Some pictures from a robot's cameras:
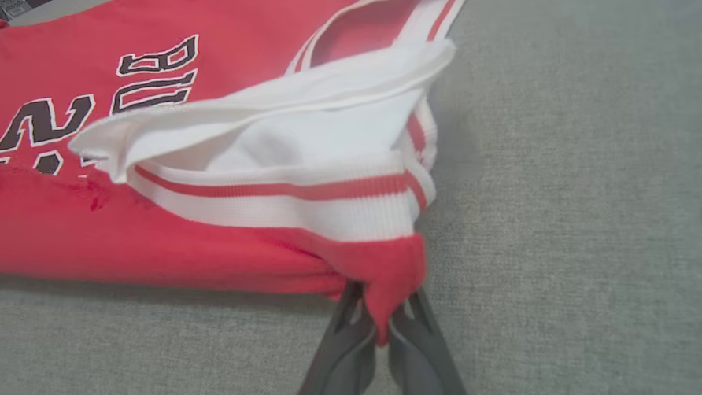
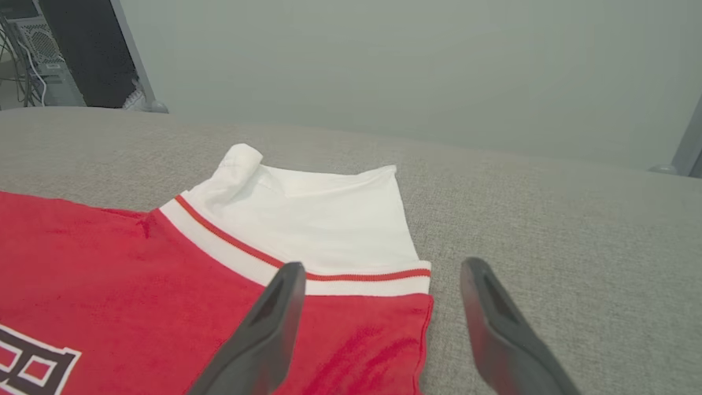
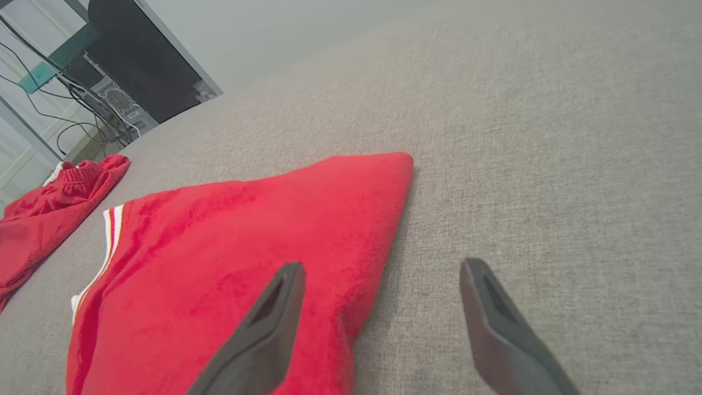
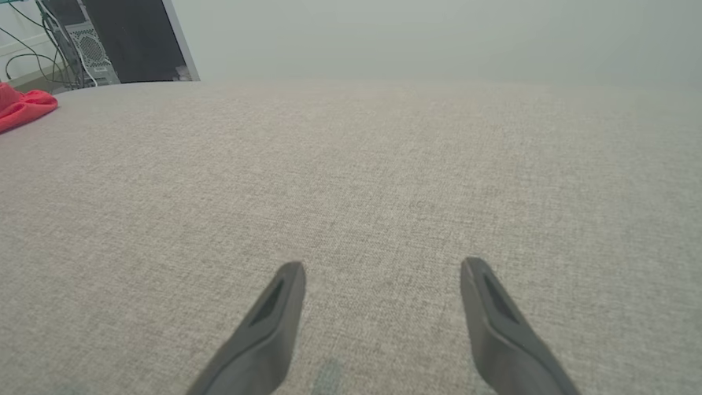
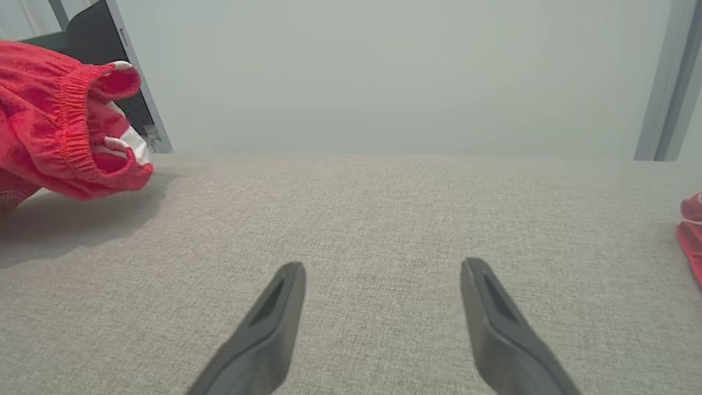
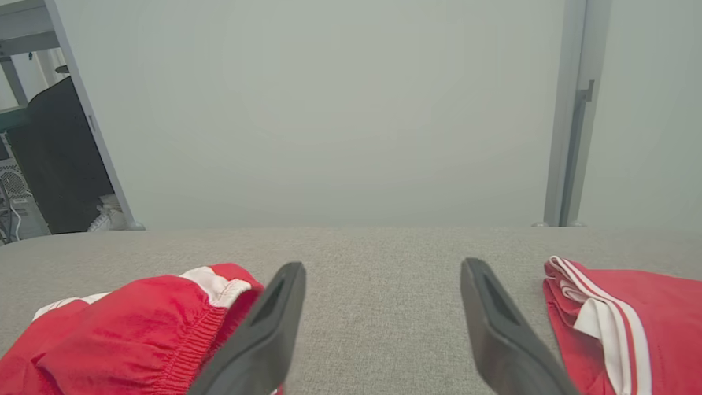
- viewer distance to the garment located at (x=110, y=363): 20cm
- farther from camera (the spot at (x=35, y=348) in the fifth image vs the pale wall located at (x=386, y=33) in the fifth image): the pale wall located at (x=386, y=33) in the fifth image
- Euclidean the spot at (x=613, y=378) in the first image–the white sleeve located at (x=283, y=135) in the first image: 11cm
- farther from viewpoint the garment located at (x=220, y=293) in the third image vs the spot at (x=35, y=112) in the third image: the spot at (x=35, y=112) in the third image
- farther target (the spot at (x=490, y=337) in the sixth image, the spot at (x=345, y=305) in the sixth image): the spot at (x=345, y=305) in the sixth image
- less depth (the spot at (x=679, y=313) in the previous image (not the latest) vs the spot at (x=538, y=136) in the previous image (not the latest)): the spot at (x=679, y=313) in the previous image (not the latest)
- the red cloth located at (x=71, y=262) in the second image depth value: 22cm
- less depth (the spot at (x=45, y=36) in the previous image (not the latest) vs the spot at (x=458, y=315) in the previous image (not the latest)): the spot at (x=458, y=315) in the previous image (not the latest)
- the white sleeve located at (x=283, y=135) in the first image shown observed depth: 11cm
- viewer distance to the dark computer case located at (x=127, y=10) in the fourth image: 116cm
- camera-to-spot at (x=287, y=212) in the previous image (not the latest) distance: 32cm
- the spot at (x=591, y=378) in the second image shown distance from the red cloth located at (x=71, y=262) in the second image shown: 26cm
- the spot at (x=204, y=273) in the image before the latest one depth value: 26cm
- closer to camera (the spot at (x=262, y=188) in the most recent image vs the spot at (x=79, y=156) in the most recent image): the spot at (x=262, y=188) in the most recent image
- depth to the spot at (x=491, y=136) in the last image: 70cm
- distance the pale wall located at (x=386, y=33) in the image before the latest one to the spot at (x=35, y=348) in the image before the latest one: 59cm
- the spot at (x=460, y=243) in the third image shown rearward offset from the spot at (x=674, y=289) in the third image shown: 5cm
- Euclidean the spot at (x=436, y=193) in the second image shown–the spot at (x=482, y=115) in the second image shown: 38cm
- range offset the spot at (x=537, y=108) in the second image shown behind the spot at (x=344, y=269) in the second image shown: 36cm
